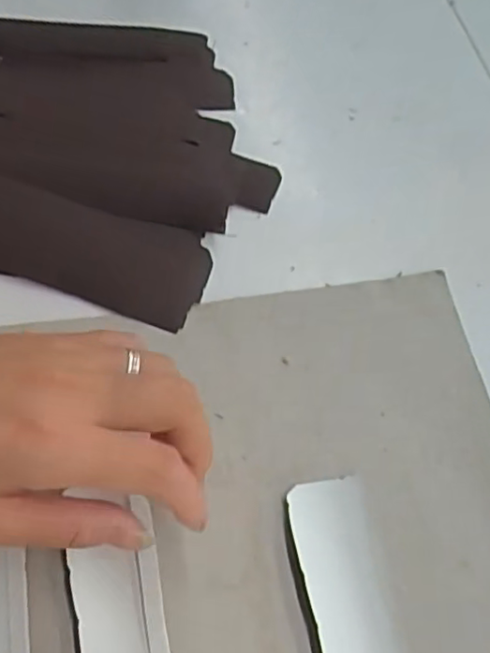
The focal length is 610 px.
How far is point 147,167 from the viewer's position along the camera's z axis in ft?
1.108

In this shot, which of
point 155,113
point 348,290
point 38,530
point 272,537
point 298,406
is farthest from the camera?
point 155,113

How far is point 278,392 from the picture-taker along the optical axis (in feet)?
0.928

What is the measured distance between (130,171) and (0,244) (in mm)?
80

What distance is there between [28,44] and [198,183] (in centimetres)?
15.8

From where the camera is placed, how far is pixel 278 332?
0.302 meters

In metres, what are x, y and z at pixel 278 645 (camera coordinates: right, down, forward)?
(0.013, 0.124, 0.227)

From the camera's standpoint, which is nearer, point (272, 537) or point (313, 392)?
point (272, 537)

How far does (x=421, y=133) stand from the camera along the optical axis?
1.221 ft

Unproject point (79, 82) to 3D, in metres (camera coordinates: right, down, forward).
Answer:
(-0.101, -0.144, 0.374)

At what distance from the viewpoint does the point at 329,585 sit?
0.775ft

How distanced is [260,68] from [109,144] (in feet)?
0.380

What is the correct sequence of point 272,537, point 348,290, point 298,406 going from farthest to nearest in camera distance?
point 348,290
point 298,406
point 272,537

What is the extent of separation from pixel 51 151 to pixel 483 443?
265 millimetres

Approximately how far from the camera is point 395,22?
0.418 meters

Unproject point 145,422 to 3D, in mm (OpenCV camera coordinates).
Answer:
(-34, 33, 202)

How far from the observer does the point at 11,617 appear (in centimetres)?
21.8

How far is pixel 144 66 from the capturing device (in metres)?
0.386

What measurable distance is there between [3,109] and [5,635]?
282 millimetres

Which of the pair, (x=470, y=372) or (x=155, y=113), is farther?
(x=155, y=113)

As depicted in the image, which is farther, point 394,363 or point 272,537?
point 394,363

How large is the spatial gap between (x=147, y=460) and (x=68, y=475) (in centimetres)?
2.6

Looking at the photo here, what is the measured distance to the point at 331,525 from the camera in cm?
25.0
